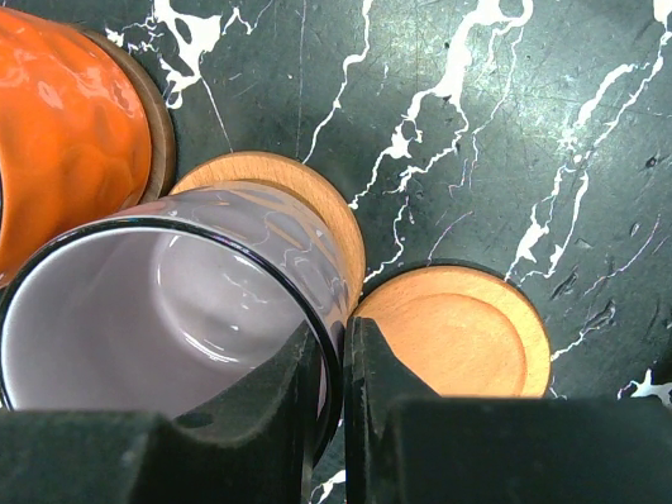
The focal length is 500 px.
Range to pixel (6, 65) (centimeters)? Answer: 13.2 centimetres
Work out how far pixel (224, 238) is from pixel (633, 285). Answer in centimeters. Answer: 16.9 centimetres
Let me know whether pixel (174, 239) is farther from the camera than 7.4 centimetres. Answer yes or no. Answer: yes
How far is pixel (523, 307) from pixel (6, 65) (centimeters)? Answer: 18.8 centimetres
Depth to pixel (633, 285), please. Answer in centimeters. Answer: 19.7 centimetres
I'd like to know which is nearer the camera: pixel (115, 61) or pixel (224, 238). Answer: pixel (224, 238)
